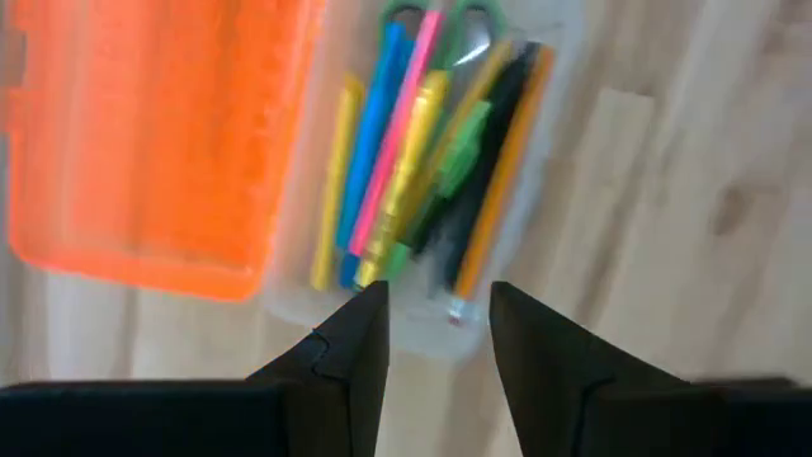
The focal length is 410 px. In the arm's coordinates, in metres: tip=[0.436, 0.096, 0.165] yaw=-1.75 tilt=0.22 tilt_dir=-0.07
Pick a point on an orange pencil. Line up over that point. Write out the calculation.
Orange pencil: at (500, 188)
Where the gripper would land: (431, 232)
Gap right in the image ≈ 0.042 m
Gap up in the image ≈ 0.028 m
Image right, in the arm's axes = (cos(yaw), sin(yaw)) = (cos(-1.75), sin(-1.75)) = (-0.178, -0.984)
Image up, in the arm's axes = (-sin(yaw), cos(yaw)) = (0.984, -0.178)
Move = gap right * image right + gap up * image up = 0.042 * (-0.178, -0.984) + 0.028 * (0.984, -0.178) = (0.020, -0.046) m
Goal = tip + move = (0.436, 0.096) + (0.020, -0.046) = (0.456, 0.050) m
Distance to move = sqrt(0.020^2 + (-0.046)^2) = 0.050 m
Already lined up (within 0.02 m)? 0.050 >= 0.02, so no
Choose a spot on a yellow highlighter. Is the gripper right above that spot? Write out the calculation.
Yellow highlighter: at (350, 99)
Where the gripper would land: (431, 232)
Gap right in the image ≈ -0.048 m
Gap up in the image ≈ 0.080 m
Image right, in the arm's axes = (cos(yaw), sin(yaw)) = (cos(-1.75), sin(-1.75)) = (-0.178, -0.984)
Image up, in the arm's axes = (-sin(yaw), cos(yaw)) = (0.984, -0.178)
Move = gap right * image right + gap up * image up = -0.048 * (-0.178, -0.984) + 0.080 * (0.984, -0.178) = (0.087, 0.033) m
Goal = tip + move = (0.436, 0.096) + (0.087, 0.033) = (0.523, 0.129) m
Distance to move = sqrt(0.087^2 + 0.033^2) = 0.093 m
Lined up (within 0.02 m)? 0.093 >= 0.02, so no
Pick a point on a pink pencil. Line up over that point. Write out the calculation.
Pink pencil: at (433, 20)
Where the gripper would land: (431, 232)
Gap right in the image ≈ 0.000 m
Gap up in the image ≈ 0.119 m
Image right, in the arm's axes = (cos(yaw), sin(yaw)) = (cos(-1.75), sin(-1.75)) = (-0.178, -0.984)
Image up, in the arm's axes = (-sin(yaw), cos(yaw)) = (0.984, -0.178)
Move = gap right * image right + gap up * image up = 0.000 * (-0.178, -0.984) + 0.119 * (0.984, -0.178) = (0.117, -0.021) m
Goal = tip + move = (0.436, 0.096) + (0.117, -0.021) = (0.553, 0.075) m
Distance to move = sqrt(0.117^2 + (-0.021)^2) = 0.119 m
Already lined up (within 0.02 m)? 0.119 >= 0.02, so no
